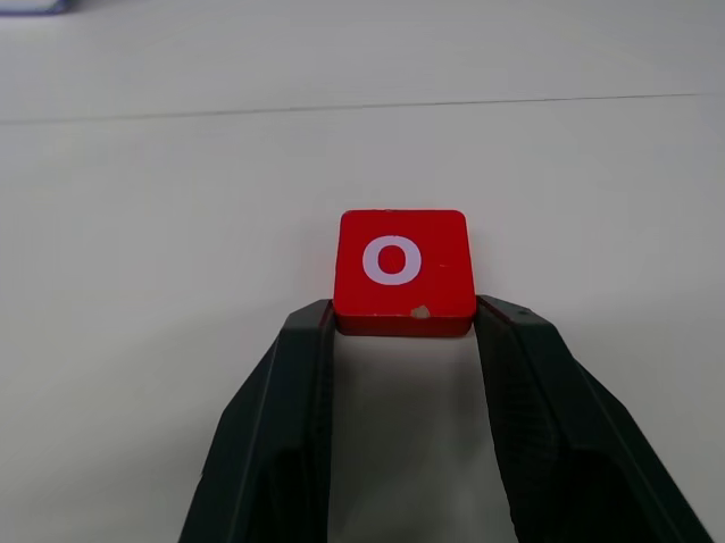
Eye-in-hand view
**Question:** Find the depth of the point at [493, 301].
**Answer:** Looks like 9.5cm.

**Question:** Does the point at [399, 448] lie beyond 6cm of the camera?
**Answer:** Yes.

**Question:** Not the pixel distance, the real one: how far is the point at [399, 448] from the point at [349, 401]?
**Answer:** I'd say 1.5cm.

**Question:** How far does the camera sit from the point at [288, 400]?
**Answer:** Its depth is about 6.5cm.

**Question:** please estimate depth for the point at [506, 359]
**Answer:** Roughly 7.7cm.

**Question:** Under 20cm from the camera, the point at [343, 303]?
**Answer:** Yes.

